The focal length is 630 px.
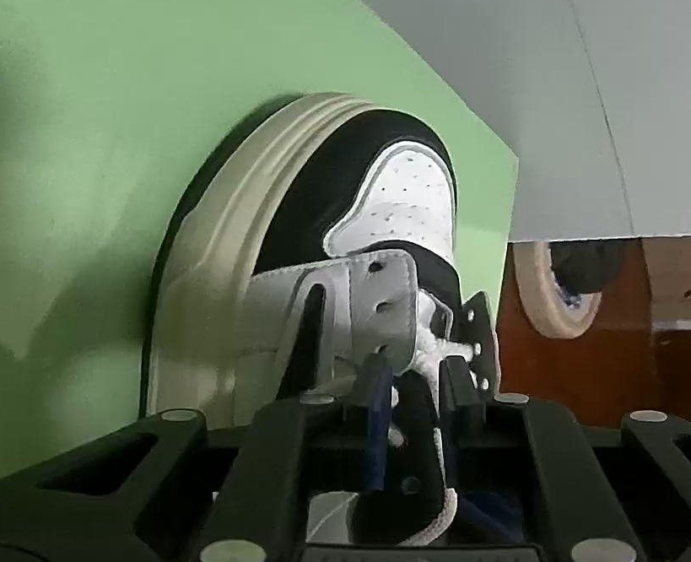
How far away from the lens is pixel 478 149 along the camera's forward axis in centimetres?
40.6

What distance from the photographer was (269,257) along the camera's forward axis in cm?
20.6

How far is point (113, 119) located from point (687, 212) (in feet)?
1.24

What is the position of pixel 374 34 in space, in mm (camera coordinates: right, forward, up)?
(14, 322, 133)

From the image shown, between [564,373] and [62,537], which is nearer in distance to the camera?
[62,537]

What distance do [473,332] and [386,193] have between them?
0.06 meters

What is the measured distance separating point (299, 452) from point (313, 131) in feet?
0.52

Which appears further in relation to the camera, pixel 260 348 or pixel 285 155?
pixel 285 155

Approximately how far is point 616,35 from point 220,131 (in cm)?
26.4

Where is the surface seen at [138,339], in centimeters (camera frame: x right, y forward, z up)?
(-7.7, 22.4, -2.2)

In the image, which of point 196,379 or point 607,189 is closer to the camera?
point 196,379

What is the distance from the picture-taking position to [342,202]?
0.692ft

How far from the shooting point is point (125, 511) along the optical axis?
0.07 meters

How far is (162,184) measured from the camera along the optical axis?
0.759 feet

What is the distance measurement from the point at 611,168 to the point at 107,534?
0.42 meters

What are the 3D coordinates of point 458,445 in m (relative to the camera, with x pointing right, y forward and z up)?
(0.019, 0.108, -0.029)

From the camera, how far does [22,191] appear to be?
18.9 centimetres

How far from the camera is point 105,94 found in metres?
0.21

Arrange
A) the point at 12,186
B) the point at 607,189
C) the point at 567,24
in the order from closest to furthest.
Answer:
the point at 12,186, the point at 567,24, the point at 607,189

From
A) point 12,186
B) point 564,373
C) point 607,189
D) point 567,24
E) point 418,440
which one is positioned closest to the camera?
point 418,440

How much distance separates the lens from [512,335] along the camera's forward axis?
3.921ft

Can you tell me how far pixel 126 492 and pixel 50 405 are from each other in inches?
5.56

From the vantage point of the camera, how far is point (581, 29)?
0.36 meters
